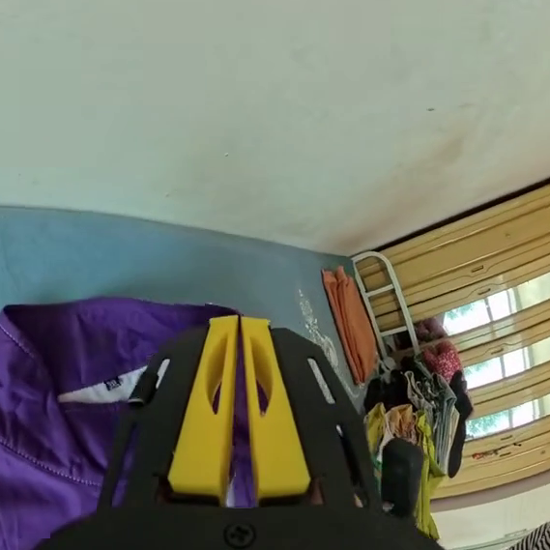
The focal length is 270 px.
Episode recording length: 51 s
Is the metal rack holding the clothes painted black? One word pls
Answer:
White
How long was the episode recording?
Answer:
51 s
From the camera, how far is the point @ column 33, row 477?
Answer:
4.1 in.
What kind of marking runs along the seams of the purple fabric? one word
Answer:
Stitching
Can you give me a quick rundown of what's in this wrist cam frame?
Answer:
A gripper with closed yellow fingers is in front of a purple garment. Behind it is a pale wall with a blue-grey lower part. On the right, a mix of clothes hangs on a white metal rack beside a slatted window.
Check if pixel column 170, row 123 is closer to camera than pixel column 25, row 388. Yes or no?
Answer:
No.
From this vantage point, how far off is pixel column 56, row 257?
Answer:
8.4 in.
